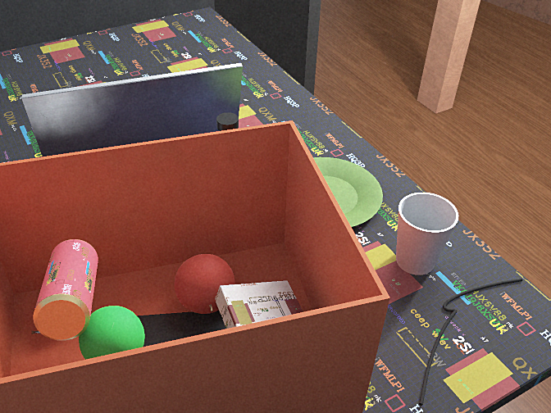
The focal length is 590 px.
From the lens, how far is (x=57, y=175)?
2.308 feet

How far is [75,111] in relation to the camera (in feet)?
2.85

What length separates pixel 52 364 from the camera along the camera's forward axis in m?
0.73

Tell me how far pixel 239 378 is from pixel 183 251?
31.9 centimetres

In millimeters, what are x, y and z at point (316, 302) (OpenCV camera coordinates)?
(53, 127, 776)

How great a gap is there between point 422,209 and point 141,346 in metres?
0.45

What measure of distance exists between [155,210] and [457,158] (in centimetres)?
177.4

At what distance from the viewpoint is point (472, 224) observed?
2.03 meters

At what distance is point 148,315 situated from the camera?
0.78m

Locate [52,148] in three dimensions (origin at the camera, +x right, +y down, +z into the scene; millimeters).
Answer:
(-349, -91, 919)

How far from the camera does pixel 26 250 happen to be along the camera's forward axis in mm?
765

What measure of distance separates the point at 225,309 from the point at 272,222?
0.20 meters

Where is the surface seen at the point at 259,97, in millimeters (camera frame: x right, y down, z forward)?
(-33, -223, 1207)

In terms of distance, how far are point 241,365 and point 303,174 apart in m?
0.27

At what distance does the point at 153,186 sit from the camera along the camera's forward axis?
0.76 m

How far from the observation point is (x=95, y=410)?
1.735 feet

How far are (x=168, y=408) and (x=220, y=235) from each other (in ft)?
1.06

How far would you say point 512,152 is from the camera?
92.49 inches
